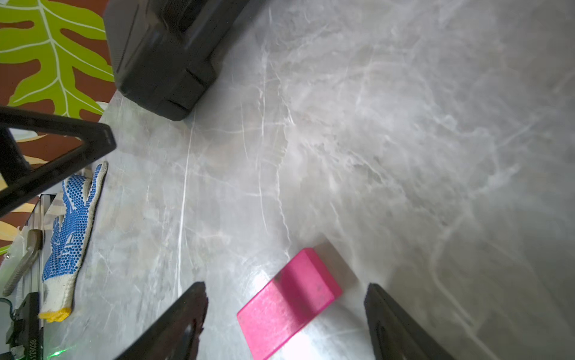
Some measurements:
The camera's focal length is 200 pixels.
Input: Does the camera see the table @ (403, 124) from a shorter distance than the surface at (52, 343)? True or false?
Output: true
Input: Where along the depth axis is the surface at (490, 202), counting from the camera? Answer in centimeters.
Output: approximately 9.2 cm
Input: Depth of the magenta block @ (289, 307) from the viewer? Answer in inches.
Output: approximately 4.4 in
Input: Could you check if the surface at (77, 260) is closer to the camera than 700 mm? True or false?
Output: true
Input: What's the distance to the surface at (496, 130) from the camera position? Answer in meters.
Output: approximately 0.096 m
